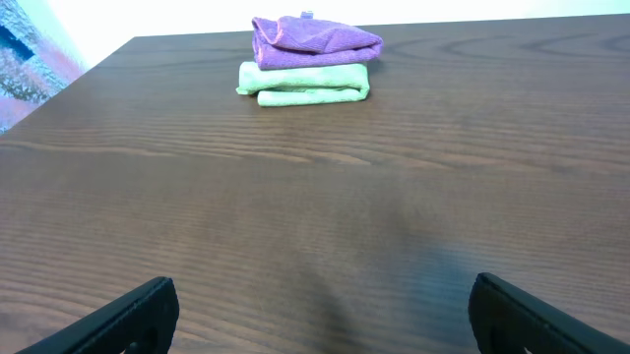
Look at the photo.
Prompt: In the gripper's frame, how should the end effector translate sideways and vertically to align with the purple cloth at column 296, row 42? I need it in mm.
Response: left 24 mm; up 50 mm

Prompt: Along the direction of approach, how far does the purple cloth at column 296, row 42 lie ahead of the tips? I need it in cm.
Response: 32.6 cm

